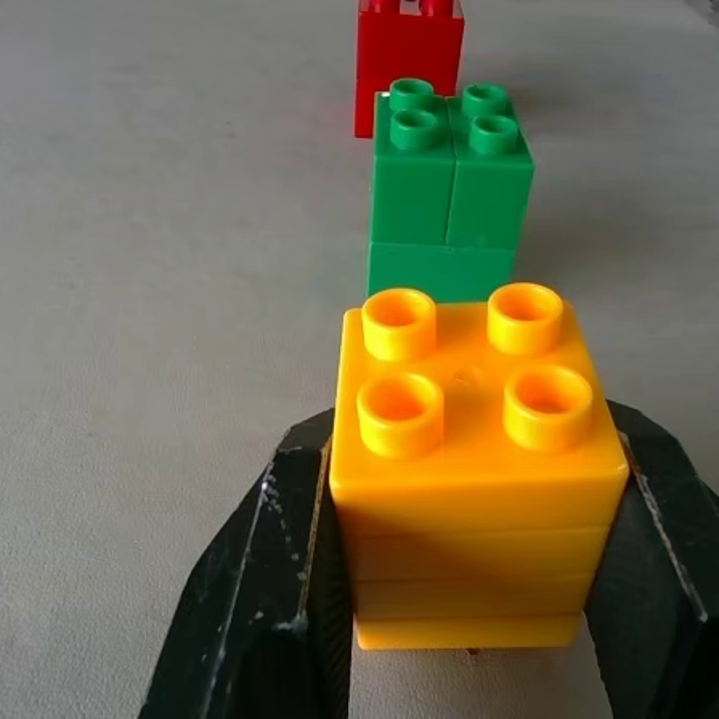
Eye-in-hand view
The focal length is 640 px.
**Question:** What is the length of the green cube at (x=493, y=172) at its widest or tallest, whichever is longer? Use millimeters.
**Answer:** around 34 millimeters

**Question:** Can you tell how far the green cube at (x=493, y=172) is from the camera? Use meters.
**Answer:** It's 0.122 meters away.

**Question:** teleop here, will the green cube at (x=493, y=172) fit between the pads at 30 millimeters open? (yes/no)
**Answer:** Yes

